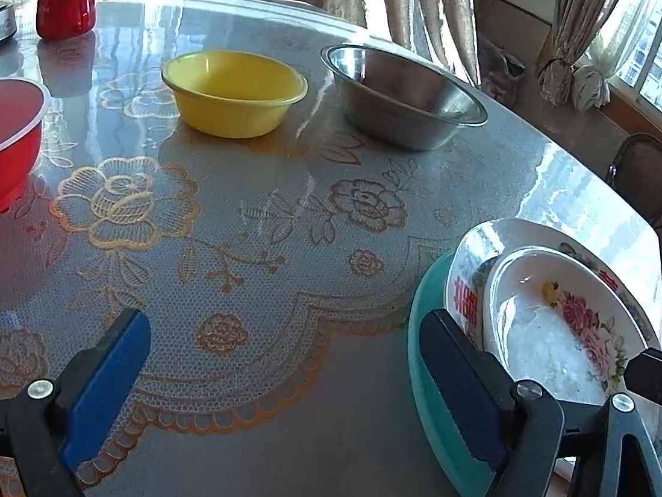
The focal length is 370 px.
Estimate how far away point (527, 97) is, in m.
1.827
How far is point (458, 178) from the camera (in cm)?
31.8
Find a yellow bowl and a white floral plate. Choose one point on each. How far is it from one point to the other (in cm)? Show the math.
Yellow bowl: pixel (212, 108), depth: about 24.7 cm
White floral plate: pixel (490, 239), depth: about 18.6 cm
Offset across the image: about 18.7 cm
Depth offset = 24.7 - 18.6 = 6.1 cm
Straight-line distance = sqrt(offset across the image^2 + depth offset^2) = sqrt(18.7^2 + 6.1^2) = 19.7 cm
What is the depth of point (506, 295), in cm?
16.7
